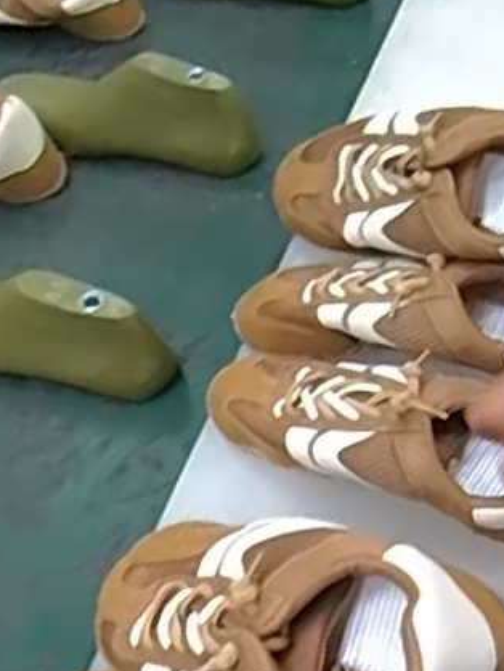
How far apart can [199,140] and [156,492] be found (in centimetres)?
31.5

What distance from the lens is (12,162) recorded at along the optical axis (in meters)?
0.79

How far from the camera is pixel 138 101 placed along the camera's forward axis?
31.06 inches

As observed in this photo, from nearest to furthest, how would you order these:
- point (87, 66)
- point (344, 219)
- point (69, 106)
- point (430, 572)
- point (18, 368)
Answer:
point (430, 572)
point (344, 219)
point (18, 368)
point (69, 106)
point (87, 66)

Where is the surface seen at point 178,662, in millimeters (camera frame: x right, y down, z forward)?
(-32, 145, 409)

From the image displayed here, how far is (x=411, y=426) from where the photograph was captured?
0.49m

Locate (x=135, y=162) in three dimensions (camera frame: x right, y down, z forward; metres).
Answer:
(-0.096, -0.144, 0.835)

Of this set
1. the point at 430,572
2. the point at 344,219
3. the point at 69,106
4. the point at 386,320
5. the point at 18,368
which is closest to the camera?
the point at 430,572

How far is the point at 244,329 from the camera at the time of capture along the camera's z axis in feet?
2.03

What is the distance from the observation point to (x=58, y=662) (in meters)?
0.56

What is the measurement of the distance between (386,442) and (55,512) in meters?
0.25

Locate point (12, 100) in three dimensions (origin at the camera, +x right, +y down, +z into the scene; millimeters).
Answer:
(-185, -182, 793)

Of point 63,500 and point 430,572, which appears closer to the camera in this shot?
point 430,572

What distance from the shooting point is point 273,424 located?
0.53 metres

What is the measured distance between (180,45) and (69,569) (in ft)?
1.82

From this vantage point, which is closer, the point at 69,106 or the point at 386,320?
the point at 386,320

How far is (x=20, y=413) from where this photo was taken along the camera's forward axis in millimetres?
686

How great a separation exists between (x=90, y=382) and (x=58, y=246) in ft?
0.53

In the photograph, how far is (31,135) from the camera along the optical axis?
792mm

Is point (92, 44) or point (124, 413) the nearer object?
point (124, 413)

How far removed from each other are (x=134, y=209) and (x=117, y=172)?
5.1 centimetres

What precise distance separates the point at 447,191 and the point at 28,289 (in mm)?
278

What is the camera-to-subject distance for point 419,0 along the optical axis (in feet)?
2.79
